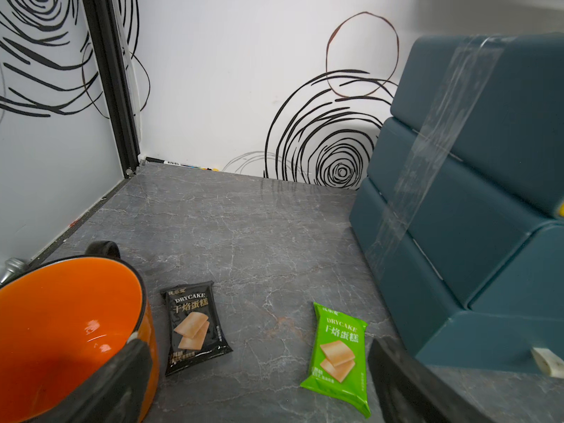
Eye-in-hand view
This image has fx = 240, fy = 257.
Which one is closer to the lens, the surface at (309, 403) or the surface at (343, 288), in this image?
The nearer one is the surface at (309, 403).

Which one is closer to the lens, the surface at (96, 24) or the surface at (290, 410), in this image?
The nearer one is the surface at (290, 410).

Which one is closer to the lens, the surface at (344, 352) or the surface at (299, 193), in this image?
The nearer one is the surface at (344, 352).

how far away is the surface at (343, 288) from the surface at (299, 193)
It comes to 19.3 cm.

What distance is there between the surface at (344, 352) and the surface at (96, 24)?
My estimate is 53.1 cm.

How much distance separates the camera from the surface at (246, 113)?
Close to 45.1 cm.

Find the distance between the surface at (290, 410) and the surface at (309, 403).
About 1.6 cm.

